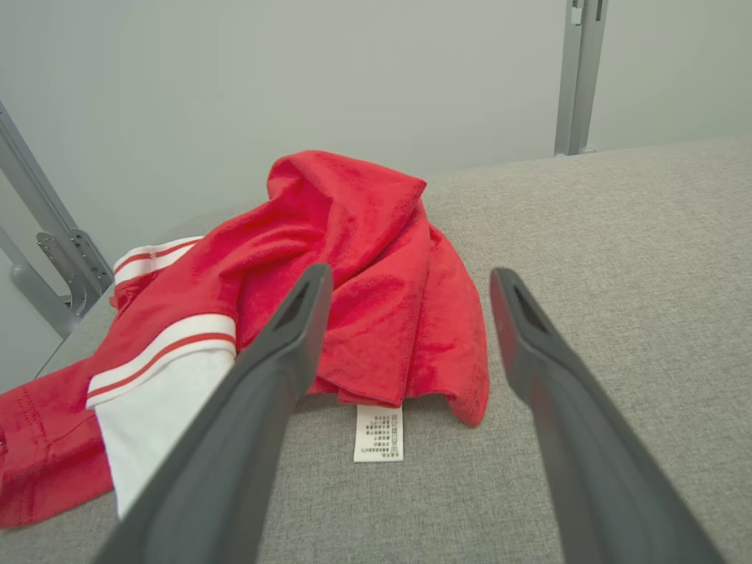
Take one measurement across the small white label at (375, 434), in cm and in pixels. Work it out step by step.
Real size ≈ 2.5 cm
Edge pixels: (355, 434), (403, 434)
Size in pixels = 403 - 355 = 48 px
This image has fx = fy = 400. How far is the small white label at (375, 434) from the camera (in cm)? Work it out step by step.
Depth = focal length * real size / size in pixels = 400 * 2.5 / 48 = 20.8 cm
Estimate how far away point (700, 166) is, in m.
0.355
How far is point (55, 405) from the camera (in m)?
0.227
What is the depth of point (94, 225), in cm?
68.5
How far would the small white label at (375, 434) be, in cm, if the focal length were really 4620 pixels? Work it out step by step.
Depth = focal length * real size / size in pixels = 4620 * 2.5 / 48 = 240.6 cm
